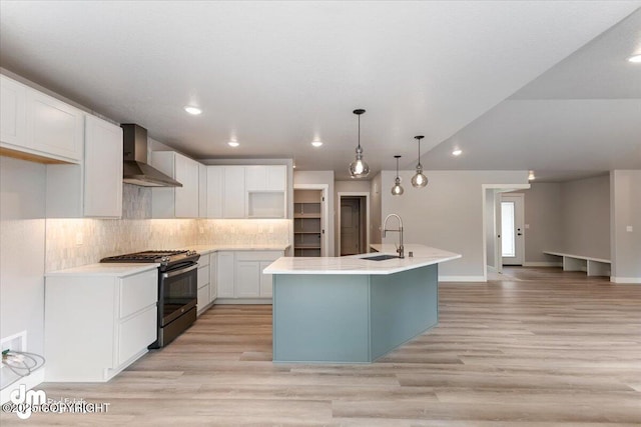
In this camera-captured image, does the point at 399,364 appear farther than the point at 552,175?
No

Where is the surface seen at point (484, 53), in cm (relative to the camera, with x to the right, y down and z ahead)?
(103, -101, 205)

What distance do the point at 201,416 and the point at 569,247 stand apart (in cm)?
964

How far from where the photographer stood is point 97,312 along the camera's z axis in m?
2.63

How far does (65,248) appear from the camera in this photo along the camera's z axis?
2859mm

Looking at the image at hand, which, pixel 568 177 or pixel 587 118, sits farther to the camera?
pixel 568 177

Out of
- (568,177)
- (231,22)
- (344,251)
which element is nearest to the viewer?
(231,22)

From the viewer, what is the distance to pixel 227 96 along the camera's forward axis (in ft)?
9.25

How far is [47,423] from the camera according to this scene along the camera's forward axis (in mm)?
2133

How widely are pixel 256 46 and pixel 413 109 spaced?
5.59 ft

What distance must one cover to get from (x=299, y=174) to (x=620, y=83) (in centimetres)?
518

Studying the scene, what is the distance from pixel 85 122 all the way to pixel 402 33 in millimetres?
2602

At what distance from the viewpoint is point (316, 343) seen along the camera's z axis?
302cm

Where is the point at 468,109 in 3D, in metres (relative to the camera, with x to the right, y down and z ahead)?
(1.41, -1.00, 3.11)

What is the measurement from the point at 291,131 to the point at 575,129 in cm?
438

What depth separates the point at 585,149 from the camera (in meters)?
5.67

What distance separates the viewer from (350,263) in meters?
3.23

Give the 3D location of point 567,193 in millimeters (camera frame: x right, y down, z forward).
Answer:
(6547, -531, 8625)

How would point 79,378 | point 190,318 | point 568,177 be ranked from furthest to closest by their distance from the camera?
point 568,177, point 190,318, point 79,378

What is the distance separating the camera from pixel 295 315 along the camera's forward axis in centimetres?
303

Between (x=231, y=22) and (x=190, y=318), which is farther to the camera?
(x=190, y=318)

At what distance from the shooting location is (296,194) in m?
8.62

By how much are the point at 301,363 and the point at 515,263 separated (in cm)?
828
